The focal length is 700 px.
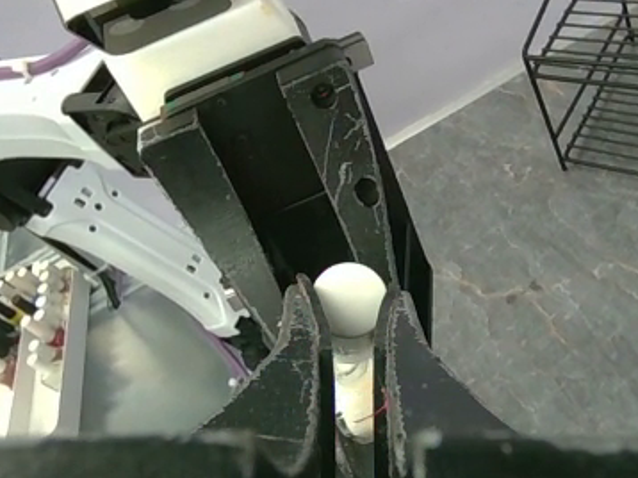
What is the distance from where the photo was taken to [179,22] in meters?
0.211

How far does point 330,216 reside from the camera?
0.820 feet

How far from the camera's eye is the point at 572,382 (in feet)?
1.988

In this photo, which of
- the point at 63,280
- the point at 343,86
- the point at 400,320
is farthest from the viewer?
the point at 63,280

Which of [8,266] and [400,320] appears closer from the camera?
[400,320]

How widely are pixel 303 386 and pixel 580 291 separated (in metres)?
0.608

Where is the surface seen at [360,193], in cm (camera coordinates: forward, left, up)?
(22.3, -1.4, 1.5)

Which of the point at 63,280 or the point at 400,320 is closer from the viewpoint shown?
the point at 400,320

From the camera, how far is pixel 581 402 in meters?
0.593

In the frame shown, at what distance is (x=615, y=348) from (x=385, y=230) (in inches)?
18.24

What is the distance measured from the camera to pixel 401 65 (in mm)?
880

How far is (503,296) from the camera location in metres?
0.688

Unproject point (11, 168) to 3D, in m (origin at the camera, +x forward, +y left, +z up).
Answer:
(0.536, 0.229, 0.053)

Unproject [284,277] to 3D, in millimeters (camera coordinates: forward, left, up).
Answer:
(238, 11, -13)

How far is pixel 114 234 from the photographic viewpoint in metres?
0.578

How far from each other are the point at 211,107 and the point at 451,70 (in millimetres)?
738

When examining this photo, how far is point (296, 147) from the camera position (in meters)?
0.232

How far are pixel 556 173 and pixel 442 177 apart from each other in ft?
0.445

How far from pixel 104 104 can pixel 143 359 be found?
0.585 meters

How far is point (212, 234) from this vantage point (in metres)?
0.222

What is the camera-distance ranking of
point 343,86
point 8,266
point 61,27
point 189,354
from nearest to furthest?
1. point 343,86
2. point 61,27
3. point 189,354
4. point 8,266

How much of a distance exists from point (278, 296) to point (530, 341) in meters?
0.479

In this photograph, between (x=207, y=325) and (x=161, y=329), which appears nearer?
(x=207, y=325)
